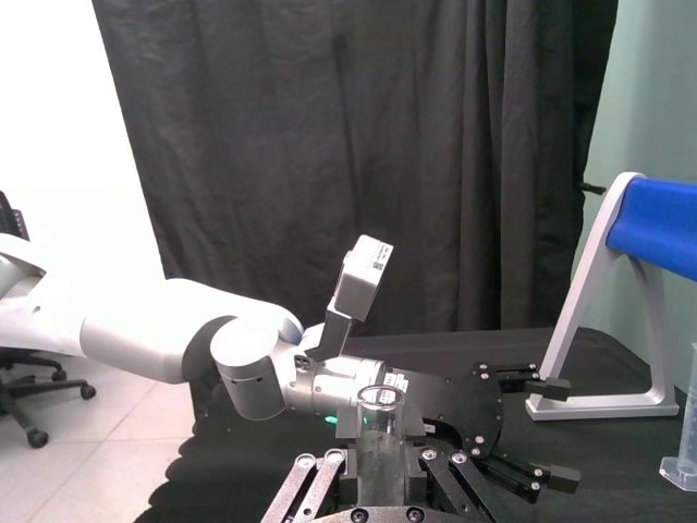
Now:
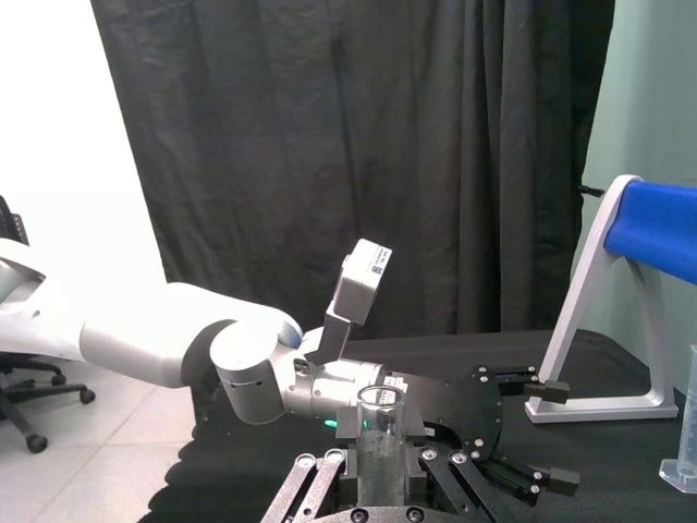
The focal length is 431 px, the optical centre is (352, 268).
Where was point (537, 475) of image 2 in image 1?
[537, 472]
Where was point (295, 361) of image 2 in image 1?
[296, 357]
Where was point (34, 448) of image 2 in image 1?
[35, 443]
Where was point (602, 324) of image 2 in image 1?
[603, 321]
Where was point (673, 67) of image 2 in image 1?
[676, 63]
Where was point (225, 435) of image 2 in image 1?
[226, 431]
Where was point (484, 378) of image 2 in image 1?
[484, 375]
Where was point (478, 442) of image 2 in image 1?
[479, 439]
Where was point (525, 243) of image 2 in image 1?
[526, 240]
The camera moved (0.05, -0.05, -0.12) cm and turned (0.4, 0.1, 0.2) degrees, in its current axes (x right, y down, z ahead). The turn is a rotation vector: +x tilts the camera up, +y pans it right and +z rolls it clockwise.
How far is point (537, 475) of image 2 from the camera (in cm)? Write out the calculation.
Match in image 1: (537, 472)
Lens distortion: small
With the camera's turn undone = (537, 472) rotated by (-0.4, -0.1, -0.2) degrees = (537, 475)
Shift in x = 537 − 537 = 0 px, too small to triangulate
Depth ≈ 28.6 cm
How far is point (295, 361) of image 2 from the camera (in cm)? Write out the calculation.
Match in image 1: (296, 357)
Lens distortion: small
With the camera's turn undone = (296, 357) rotated by (-0.4, -0.1, -0.2) degrees = (295, 360)
Shift in y = 360 − 361 = -1 px, too small to triangulate
Depth ≈ 34.3 cm
